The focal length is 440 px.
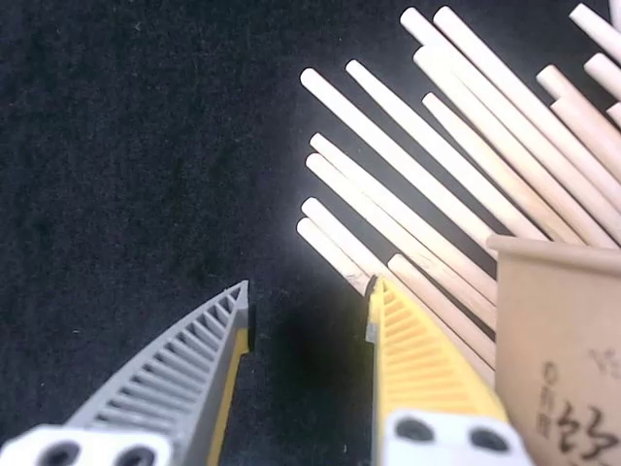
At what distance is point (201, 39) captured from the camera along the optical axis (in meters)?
0.17

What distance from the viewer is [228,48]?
16.3cm

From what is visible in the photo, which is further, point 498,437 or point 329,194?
point 329,194

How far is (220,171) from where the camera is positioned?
0.512 ft

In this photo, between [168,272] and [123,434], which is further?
[168,272]

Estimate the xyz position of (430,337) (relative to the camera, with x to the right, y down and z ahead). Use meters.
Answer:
(0.030, 0.025, 0.102)

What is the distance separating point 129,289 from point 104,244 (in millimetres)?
20

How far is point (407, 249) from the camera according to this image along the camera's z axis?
0.454ft

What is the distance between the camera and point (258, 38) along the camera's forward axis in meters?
0.16

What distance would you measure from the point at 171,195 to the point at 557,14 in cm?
14.3

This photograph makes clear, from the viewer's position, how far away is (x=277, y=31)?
16.0 cm

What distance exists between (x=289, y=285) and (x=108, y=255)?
2.64 inches

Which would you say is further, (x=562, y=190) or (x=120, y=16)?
(x=120, y=16)

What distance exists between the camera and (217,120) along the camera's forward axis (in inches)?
6.27

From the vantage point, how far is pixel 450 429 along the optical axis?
75mm

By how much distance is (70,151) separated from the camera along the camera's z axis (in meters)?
0.17

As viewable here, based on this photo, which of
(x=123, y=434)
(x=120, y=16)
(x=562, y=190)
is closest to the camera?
(x=123, y=434)

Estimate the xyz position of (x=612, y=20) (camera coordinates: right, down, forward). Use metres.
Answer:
(0.100, -0.066, 0.139)

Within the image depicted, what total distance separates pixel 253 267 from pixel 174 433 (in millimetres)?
76

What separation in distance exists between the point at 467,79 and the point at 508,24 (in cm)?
2.4

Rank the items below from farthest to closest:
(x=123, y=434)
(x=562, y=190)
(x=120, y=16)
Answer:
(x=120, y=16) > (x=562, y=190) > (x=123, y=434)

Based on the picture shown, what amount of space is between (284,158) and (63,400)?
11.3cm

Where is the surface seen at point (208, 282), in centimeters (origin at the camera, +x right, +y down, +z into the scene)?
(-3.1, 1.9, 15.1)
